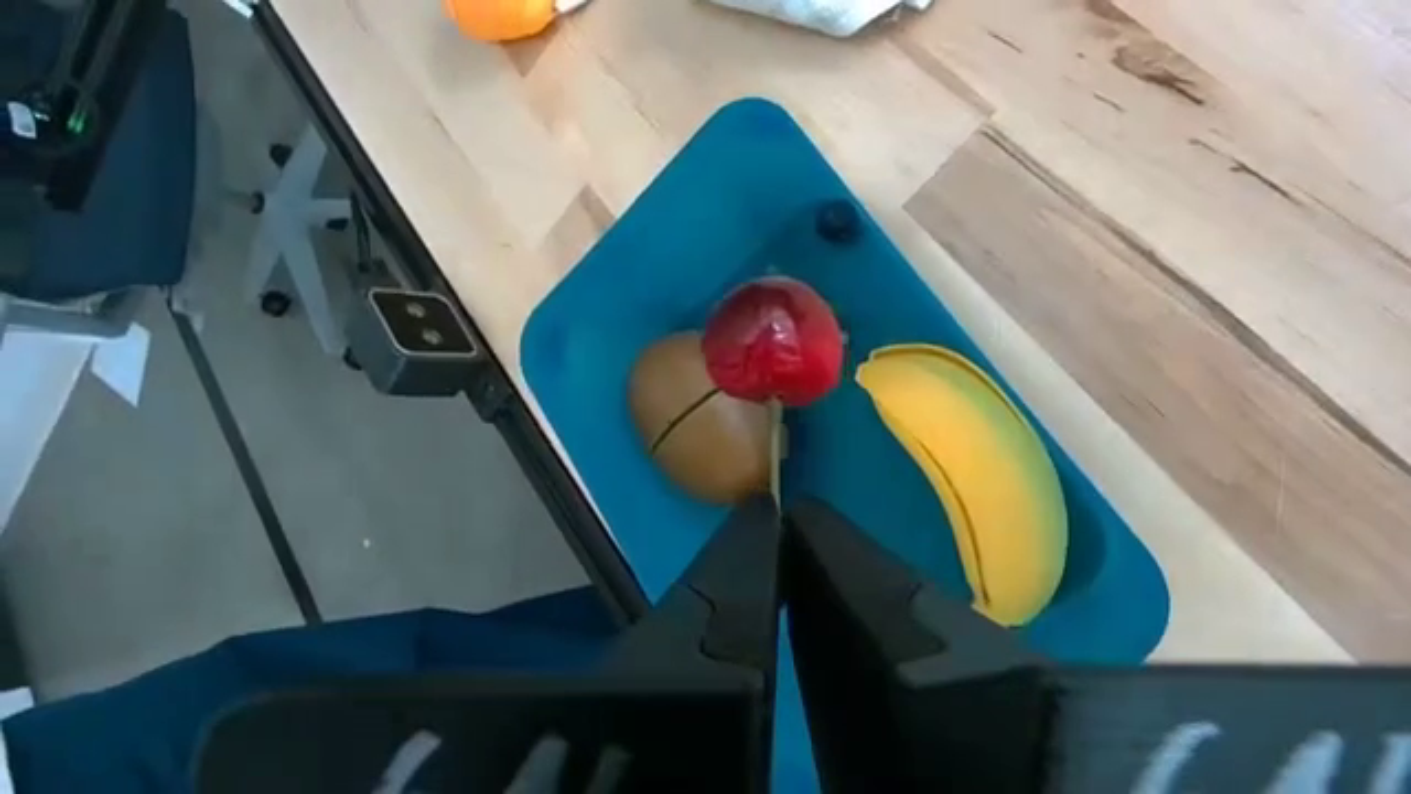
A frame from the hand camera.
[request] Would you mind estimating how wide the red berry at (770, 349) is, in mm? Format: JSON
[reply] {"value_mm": 24}
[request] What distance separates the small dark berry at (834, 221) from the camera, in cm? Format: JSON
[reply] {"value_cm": 26.4}
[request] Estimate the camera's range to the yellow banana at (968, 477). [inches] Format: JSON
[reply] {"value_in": 8.4}
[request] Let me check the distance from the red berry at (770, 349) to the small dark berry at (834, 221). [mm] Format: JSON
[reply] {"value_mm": 162}
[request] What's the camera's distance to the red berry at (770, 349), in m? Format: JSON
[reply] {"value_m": 0.116}
